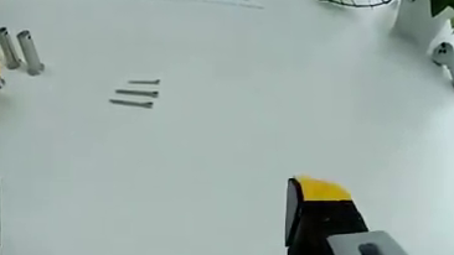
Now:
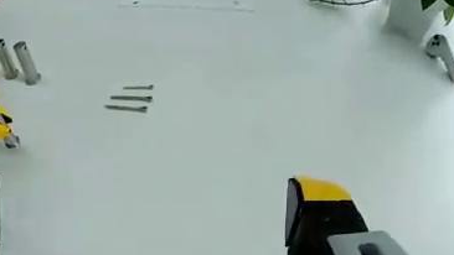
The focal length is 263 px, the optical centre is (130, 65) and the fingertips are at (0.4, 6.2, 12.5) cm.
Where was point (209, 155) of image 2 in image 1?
[214, 154]
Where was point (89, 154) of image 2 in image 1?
[92, 148]
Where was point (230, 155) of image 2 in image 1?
[235, 154]
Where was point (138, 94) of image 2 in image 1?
[144, 88]
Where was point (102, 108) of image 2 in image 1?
[106, 102]
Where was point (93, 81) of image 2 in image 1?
[99, 72]
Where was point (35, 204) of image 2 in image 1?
[36, 197]
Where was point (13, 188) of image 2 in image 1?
[13, 180]
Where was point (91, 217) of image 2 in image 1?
[93, 212]
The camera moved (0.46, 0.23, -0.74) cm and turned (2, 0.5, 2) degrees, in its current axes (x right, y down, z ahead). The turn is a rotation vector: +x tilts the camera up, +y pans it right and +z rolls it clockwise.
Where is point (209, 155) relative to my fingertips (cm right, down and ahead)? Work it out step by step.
Same point in image 1: (214, 154)
Lens distortion: too large to triangulate
Depth ≈ 24.6 cm
Right of the camera ≈ 7.9 cm
Down from the camera ≈ 9.1 cm
Offset = (right, down, depth) - fingertips = (7.9, 9.1, 24.6) - (0.4, 6.2, 12.5) = (7.5, 2.9, 12.1) cm
Between the fingers? no
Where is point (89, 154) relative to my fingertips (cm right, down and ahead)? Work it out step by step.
Same point in image 1: (92, 148)
Lens distortion: small
With the camera's turn undone = (92, 148) rotated by (-2, -0.5, -2) degrees = (92, 160)
Parallax in y = 160 - 154 = 6 px, too small to triangulate
Depth ≈ 26.6 cm
Right of the camera ≈ -4.3 cm
Down from the camera ≈ 9.4 cm
Offset = (right, down, depth) - fingertips = (-4.3, 9.4, 26.6) - (0.4, 6.2, 12.5) = (-4.7, 3.2, 14.1) cm
Between the fingers? no
